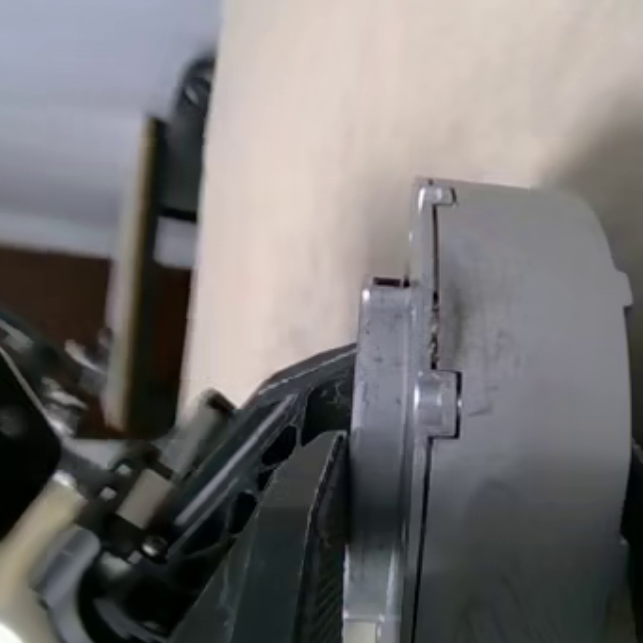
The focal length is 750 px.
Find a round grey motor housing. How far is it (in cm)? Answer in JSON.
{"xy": [491, 425], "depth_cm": 8.2}
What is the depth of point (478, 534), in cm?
8.2
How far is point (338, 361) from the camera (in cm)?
15.6
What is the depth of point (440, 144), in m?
0.20
